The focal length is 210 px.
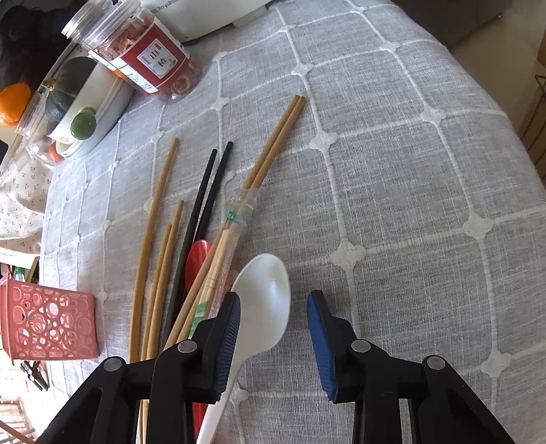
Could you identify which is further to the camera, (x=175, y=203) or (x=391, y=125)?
(x=175, y=203)

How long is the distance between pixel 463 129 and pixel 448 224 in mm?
63

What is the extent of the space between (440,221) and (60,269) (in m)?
0.41

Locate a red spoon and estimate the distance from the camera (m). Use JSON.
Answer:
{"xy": [197, 256], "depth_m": 0.147}

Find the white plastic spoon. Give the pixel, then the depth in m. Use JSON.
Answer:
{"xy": [264, 301], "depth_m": 0.121}

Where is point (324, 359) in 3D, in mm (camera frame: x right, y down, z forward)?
(18, 46, 78)

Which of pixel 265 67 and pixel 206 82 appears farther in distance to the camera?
pixel 206 82

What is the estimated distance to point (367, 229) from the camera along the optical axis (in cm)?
12.2

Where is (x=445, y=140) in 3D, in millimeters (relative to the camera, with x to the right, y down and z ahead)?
(99, -51, 112)

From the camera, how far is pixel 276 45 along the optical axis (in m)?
0.18

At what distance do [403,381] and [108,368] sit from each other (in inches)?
3.82

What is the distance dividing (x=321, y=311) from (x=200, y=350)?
0.05m

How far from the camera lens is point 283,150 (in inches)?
6.00

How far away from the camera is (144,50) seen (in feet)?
0.49

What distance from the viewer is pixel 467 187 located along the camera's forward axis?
10.3 cm

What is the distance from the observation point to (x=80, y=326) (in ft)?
0.57

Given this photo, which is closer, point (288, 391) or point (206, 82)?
point (288, 391)

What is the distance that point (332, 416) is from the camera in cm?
10.2

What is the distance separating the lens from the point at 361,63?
0.473ft
